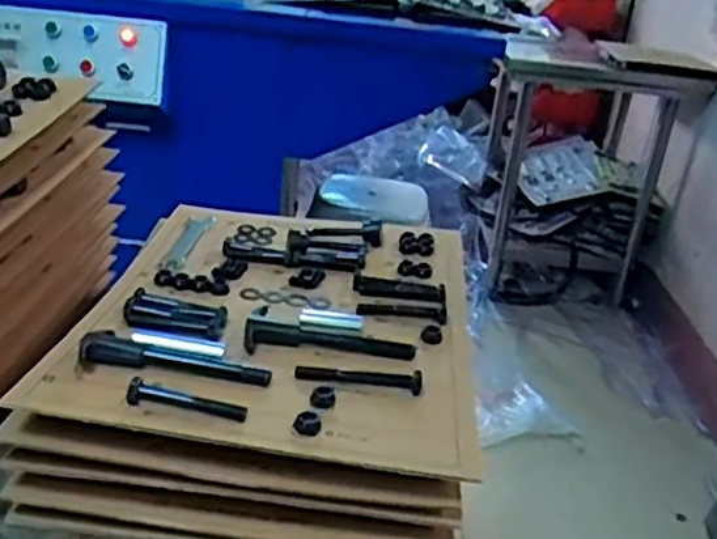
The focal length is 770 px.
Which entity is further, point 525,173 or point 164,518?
point 525,173

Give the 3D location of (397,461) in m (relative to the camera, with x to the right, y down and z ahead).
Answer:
(0.024, 0.117, 0.469)

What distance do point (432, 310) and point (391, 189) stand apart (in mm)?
1245

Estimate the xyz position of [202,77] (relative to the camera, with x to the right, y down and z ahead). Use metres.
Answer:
(-0.340, -0.417, 1.668)

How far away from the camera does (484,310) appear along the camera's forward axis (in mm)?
2419

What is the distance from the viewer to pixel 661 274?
2.439 meters

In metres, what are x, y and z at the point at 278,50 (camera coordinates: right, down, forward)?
(-0.166, -0.453, 1.584)

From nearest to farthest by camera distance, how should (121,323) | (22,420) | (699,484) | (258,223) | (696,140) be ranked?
(22,420) → (121,323) → (258,223) → (699,484) → (696,140)

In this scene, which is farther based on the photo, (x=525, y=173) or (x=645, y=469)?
(x=525, y=173)

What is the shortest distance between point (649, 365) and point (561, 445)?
1.847ft

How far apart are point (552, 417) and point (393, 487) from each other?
4.972 feet

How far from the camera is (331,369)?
54.9 centimetres

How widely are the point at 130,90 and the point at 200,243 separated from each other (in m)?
0.840

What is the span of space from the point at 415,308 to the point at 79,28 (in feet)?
3.604

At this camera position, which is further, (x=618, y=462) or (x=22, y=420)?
(x=618, y=462)

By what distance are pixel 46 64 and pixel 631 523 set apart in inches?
59.76

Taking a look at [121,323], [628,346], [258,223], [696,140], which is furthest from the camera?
[628,346]

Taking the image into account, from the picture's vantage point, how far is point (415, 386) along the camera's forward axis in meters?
0.540

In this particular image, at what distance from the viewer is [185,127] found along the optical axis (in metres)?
1.763

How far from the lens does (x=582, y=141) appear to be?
2.751 metres

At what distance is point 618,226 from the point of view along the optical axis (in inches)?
95.94

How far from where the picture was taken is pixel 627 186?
2.400 meters

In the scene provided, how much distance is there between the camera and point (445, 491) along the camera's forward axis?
0.483m
